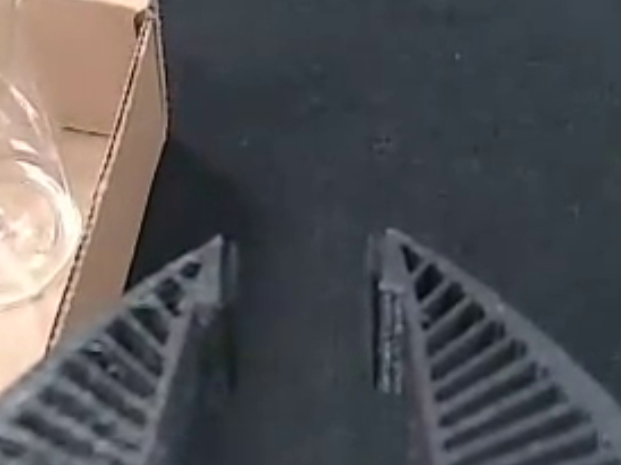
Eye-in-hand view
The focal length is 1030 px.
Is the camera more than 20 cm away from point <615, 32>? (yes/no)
yes

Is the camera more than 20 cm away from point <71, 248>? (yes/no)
yes

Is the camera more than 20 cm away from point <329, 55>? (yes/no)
yes

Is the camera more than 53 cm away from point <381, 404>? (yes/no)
no

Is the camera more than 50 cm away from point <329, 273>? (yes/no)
no

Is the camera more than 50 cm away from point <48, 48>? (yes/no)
no

